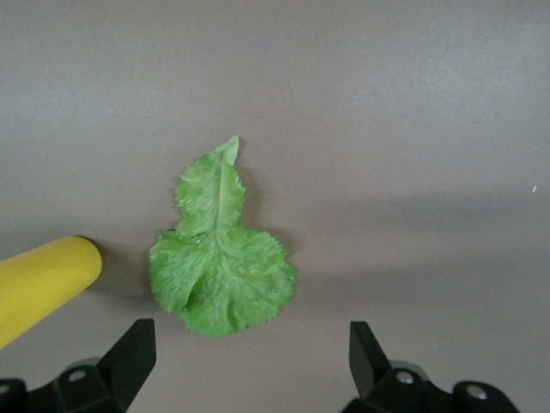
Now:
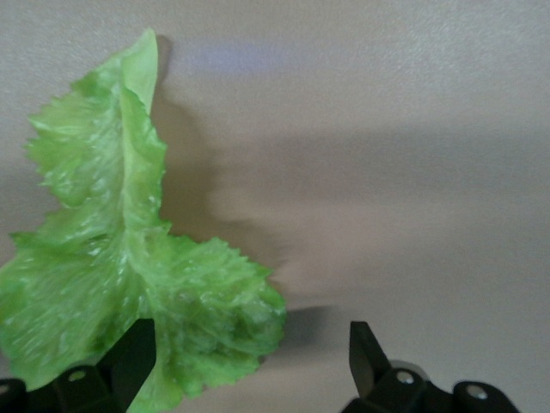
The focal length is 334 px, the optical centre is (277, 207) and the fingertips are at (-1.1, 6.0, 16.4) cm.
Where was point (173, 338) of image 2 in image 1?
[233, 291]
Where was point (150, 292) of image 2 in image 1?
[224, 264]
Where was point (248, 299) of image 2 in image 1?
[275, 270]
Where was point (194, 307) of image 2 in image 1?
[246, 273]
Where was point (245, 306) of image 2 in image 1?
[273, 274]
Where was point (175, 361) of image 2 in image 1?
[233, 307]
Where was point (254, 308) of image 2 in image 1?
[278, 275]
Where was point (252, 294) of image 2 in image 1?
[277, 267]
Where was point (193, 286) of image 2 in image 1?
[247, 260]
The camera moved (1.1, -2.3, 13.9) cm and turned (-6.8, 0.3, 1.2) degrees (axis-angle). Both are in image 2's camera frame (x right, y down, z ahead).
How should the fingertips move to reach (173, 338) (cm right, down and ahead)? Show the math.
In image 1: (233, 291)
Lens distortion: small
Without the rotation = (233, 291) rotated by (6.8, -0.3, -1.2) degrees = (234, 251)
Shift in y = 251 − 338 = -87 px
Pixels from centre = 251 − 207 = 44 px
Depth = (focal length × move down − pixels from centre × move ahead) / shift = (334 × (-2.3) − 44 × 13.9) / (-87) = (-768.2 − 611.6) / (-87) = -1379.8 / (-87) = 15.9 cm
Right of the camera = (x − centre x) × depth / focal length = (173 − 277) × 15.9 / 334 = -5.0 cm
Down from the camera = (y − centre y) × depth / focal length = (338 − 207) × 15.9 / 334 = 6.2 cm
Offset = (right, down, depth) − fingertips = (-5.0, 6.2, 15.9) − (-1.1, 6.0, 16.4) = (-3.9, 0.2, -0.5) cm
Between the fingers? maybe
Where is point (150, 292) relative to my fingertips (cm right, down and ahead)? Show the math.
In image 1: (224, 264)
Lens distortion: small
Without the rotation = (224, 264) rotated by (6.8, -0.3, -1.2) degrees = (224, 225)
Shift in x = 224 − 150 = 74 px
Pixels from centre = 224 − 277 = -53 px
Depth = (focal length × move right − pixels from centre × move ahead) / shift = (334 × 1.1 − (-53) × 13.9) / 74 = (367.4 − (-736.7)) / 74 = 1104.1 / 74 = 14.9 cm
Right of the camera = (x − centre x) × depth / focal length = (150 − 277) × 14.9 / 334 = -5.7 cm
Down from the camera = (y − centre y) × depth / focal length = (292 − 207) × 14.9 / 334 = 3.8 cm
Offset = (right, down, depth) − fingertips = (-5.7, 3.8, 14.9) − (-1.1, 6.0, 16.4) = (-4.6, -2.2, -1.5) cm
Between the fingers? no
